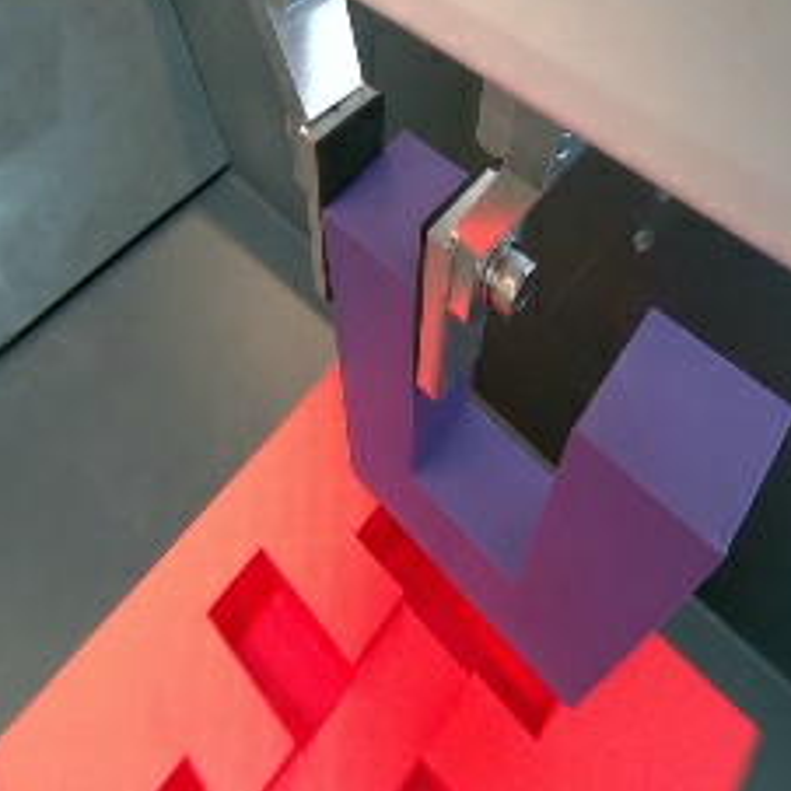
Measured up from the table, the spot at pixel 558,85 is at 25.3 cm.
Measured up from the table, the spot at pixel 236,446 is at 0.0 cm.
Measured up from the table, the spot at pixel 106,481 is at 0.0 cm.
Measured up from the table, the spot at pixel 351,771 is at 4.5 cm.
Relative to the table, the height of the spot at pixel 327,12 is 22.9 cm.
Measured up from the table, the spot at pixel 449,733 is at 5.4 cm.
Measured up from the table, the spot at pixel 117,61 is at 6.6 cm.
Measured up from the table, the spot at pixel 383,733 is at 4.4 cm.
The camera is 29.5 cm above the table.
